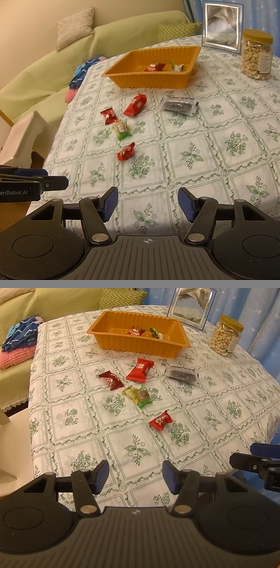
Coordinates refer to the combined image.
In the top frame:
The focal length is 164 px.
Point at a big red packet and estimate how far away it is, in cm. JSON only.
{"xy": [135, 104], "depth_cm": 37.1}
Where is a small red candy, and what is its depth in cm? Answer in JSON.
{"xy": [126, 151], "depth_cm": 29.7}
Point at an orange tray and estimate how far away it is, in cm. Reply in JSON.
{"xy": [148, 80], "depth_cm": 41.8}
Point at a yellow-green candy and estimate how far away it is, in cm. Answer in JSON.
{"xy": [122, 130], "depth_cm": 33.4}
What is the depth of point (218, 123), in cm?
30.6
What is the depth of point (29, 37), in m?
1.186
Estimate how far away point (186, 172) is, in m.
0.257
